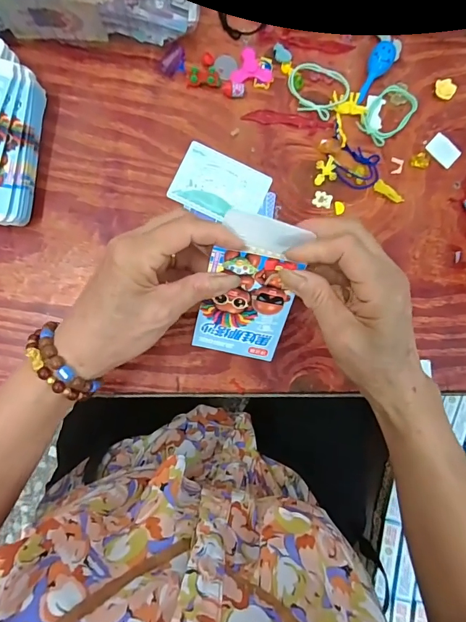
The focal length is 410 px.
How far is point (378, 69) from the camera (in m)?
0.40
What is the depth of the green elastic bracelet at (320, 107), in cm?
40.5
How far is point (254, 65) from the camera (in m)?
0.40
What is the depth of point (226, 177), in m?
0.40
